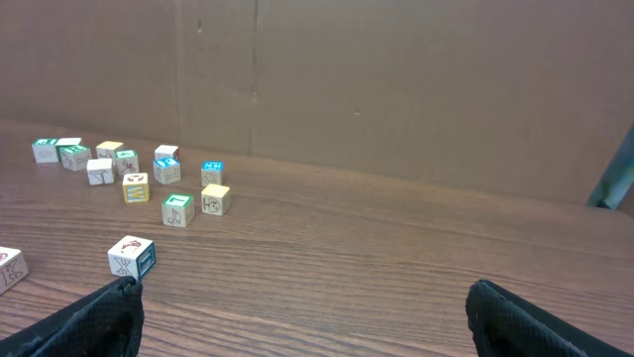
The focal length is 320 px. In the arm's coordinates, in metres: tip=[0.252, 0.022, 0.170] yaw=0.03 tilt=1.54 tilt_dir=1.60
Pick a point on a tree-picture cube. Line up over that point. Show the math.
Tree-picture cube: at (214, 196)
Spot straight below the gripper: below the image
Error right in the image ~ -0.119 m
Error up in the image ~ 0.304 m
Image right, in the arm's axes = (cos(yaw), sin(yaw)) = (cos(0.03), sin(0.03)) = (1.000, 0.030)
Image up, in the arm's axes = (-sin(yaw), cos(yaw)) = (-0.030, 1.000)
Move = error right * image right + error up * image up = -0.119 * (1.000, 0.030) + 0.304 * (-0.030, 1.000) = (-0.128, 0.300) m
Goal = tip + move = (0.252, 0.022) + (-0.128, 0.300) = (0.124, 0.322) m
Distance to move = sqrt((-0.128)**2 + 0.300**2) = 0.326 m
Lined up before moving (within 0.02 m)? 0.326 >= 0.02, so no
